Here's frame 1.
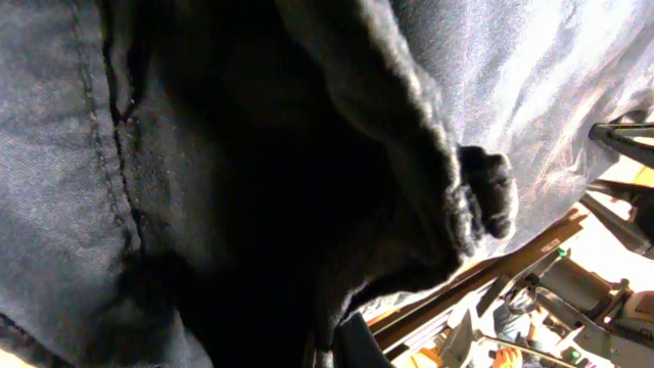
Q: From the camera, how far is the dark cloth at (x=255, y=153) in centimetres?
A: 9.4
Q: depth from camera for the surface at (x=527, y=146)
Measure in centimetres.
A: 20.2
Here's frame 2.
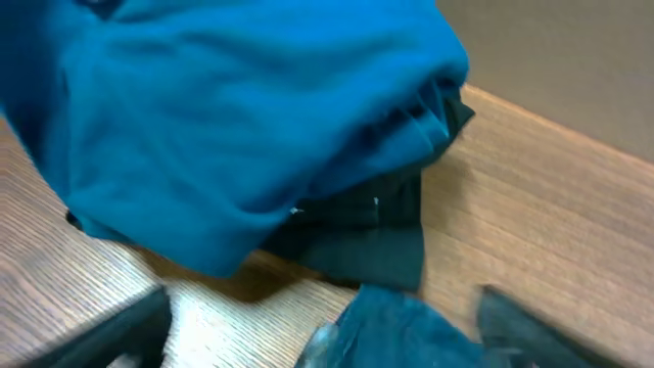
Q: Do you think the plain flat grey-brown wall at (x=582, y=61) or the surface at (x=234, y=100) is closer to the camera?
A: surface at (x=234, y=100)
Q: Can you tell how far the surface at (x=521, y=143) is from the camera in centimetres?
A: 31.5
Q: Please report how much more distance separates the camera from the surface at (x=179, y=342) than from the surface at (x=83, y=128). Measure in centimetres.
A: 4.2
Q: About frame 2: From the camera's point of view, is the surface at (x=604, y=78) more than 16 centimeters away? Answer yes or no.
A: yes
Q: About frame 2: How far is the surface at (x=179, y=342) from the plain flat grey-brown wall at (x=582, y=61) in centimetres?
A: 38.2
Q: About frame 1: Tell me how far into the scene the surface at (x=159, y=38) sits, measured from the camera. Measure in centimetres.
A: 6.6
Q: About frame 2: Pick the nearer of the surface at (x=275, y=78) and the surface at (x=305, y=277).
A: surface at (x=275, y=78)
